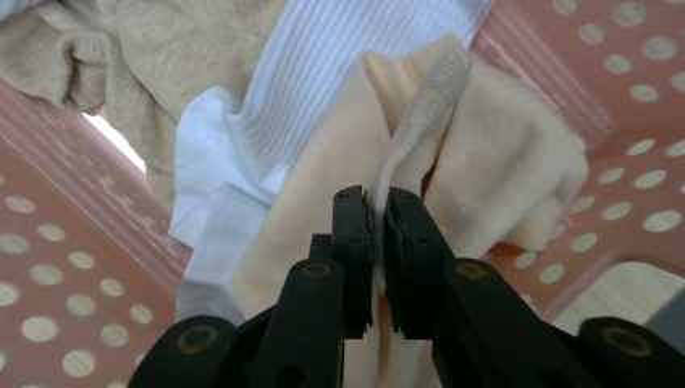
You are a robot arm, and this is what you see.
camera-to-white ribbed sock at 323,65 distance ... 0.129 m.
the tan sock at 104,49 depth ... 0.127 m.
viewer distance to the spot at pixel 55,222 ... 0.136 m.
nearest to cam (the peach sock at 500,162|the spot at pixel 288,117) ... The peach sock at 500,162.
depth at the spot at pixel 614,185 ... 0.128 m.
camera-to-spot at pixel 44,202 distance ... 0.138 m.
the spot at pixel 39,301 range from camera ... 0.108 m.
